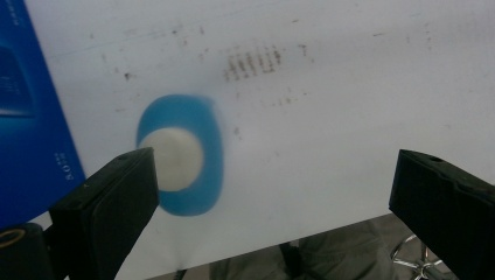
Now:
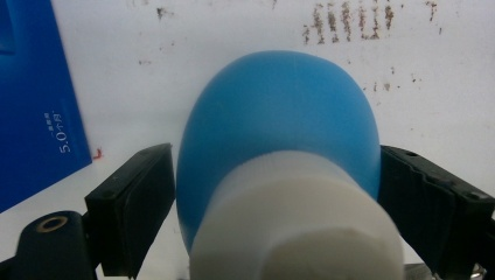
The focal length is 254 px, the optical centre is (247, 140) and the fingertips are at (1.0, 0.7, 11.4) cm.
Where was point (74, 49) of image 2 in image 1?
[69, 108]
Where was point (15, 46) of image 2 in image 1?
[34, 111]
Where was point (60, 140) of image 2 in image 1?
[66, 171]
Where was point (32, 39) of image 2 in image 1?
[42, 105]
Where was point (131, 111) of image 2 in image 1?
[114, 145]
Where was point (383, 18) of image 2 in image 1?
[274, 58]
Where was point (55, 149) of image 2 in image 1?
[63, 177]
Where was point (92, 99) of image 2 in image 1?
[85, 140]
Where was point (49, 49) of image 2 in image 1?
[53, 110]
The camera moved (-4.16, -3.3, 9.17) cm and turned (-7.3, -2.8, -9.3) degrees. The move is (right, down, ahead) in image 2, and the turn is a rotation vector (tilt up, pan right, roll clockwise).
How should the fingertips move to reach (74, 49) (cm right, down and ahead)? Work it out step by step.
Same point in image 1: (69, 108)
Lens distortion: small
Without the rotation = (69, 108) rotated by (7.3, 2.8, 9.3) degrees = (92, 48)
Disparity in x = 92 − 74 = 18 px
Pixels from centre = 92 − 247 = -155 px
Depth = (focal length × move right − pixels from centre × move ahead) ÷ disparity = (254 × (-4.16) − (-155) × 9.17) ÷ 18 = (-1056.64 − (-1421.35)) ÷ 18 = 364.71 ÷ 18 = 20.3 cm
Right of the camera ≈ -14.0 cm
Down from the camera ≈ -7.3 cm
From the fingertips = (right, down, depth) − fingertips = (-14.0, -7.3, 20.3) − (1.0, 0.7, 11.4) = (-15.0, -8.0, 8.9) cm
Would closing now pinch that exact spot? no
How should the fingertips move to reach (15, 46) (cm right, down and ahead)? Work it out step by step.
Same point in image 1: (34, 111)
Lens distortion: small
Without the rotation = (34, 111) rotated by (7.3, 2.8, 9.3) degrees = (58, 46)
Disparity in x = 58 − 15 = 43 px
Pixels from centre = 58 − 247 = -189 px
Depth = (focal length × move right − pixels from centre × move ahead) ÷ disparity = (254 × (-4.16) − (-189) × 9.17) ÷ 43 = (-1056.64 − (-1733.13)) ÷ 43 = 676.49 ÷ 43 = 15.7 cm
Right of the camera ≈ -14.5 cm
Down from the camera ≈ -5.8 cm
From the fingertips = (right, down, depth) − fingertips = (-14.5, -5.8, 15.7) − (1.0, 0.7, 11.4) = (-15.5, -6.5, 4.3) cm
Would closing now pinch that exact spot? no
